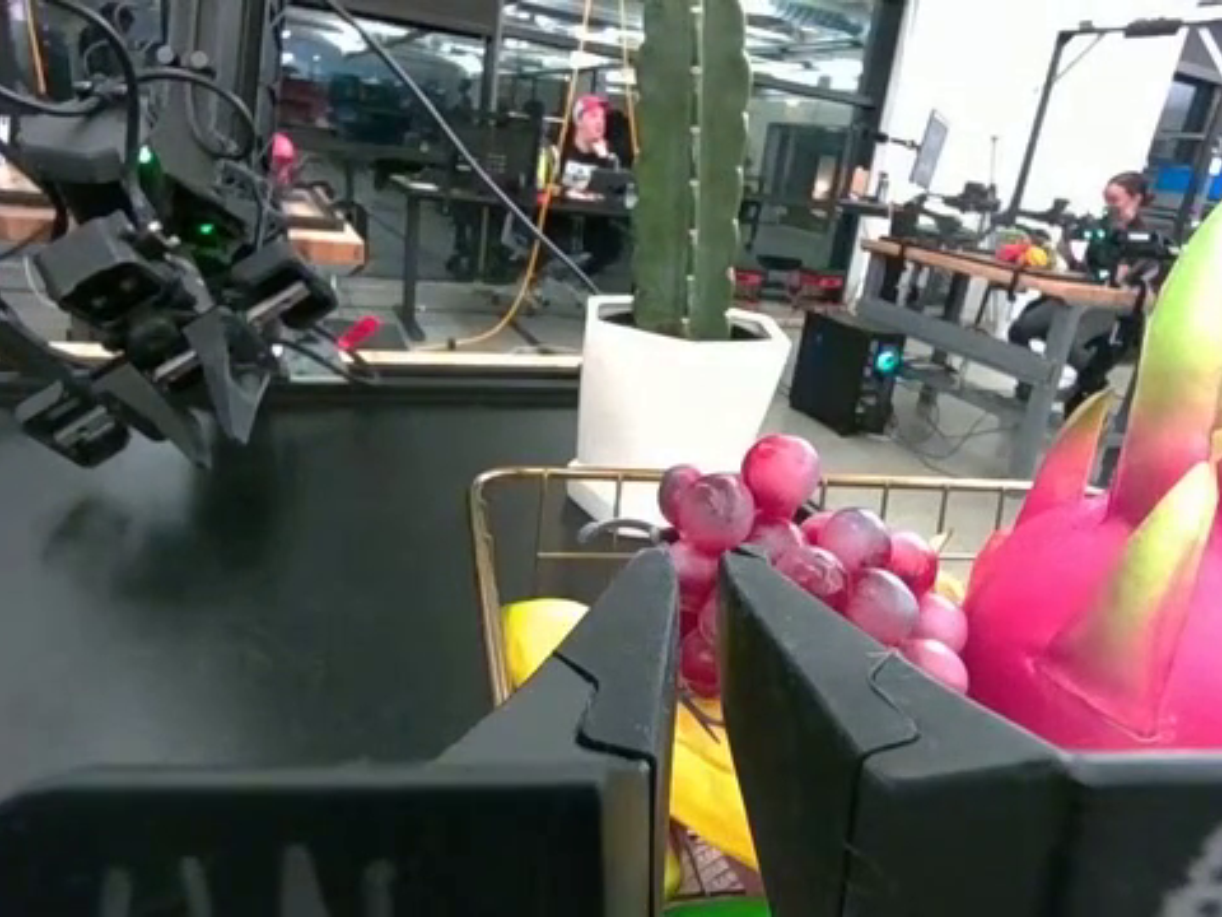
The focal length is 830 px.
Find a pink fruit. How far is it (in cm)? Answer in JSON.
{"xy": [716, 500], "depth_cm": 19.0}
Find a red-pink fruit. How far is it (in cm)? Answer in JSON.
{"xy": [782, 459], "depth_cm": 19.4}
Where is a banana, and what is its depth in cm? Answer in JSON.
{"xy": [721, 806], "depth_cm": 21.0}
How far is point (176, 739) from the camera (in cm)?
32.2
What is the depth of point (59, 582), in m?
0.409
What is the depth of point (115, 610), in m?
0.395
